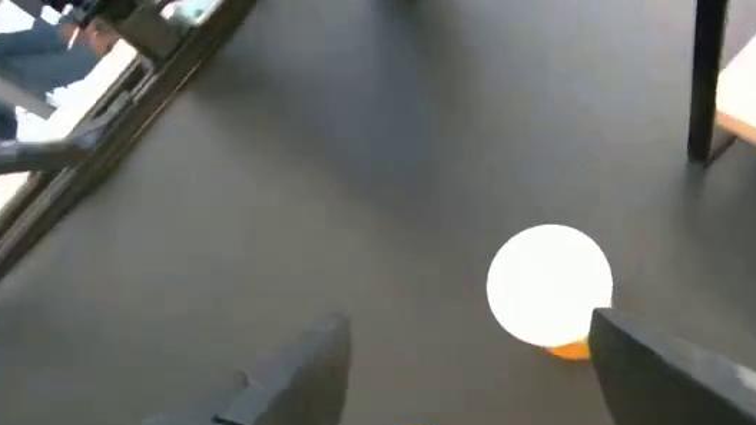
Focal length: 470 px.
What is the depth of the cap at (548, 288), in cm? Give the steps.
Actual size ≈ 4.6 cm
Endpoints: (526, 342), (573, 228)
Size in the image = √((573 − 526)² + (342 − 228)²) = 123 px
Depth = focal length × actual size ÷ size in the image = 470 × 4.6 ÷ 123 = 17.6 cm
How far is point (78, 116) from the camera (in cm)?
51.7
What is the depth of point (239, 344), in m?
0.32
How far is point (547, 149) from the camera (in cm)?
26.8
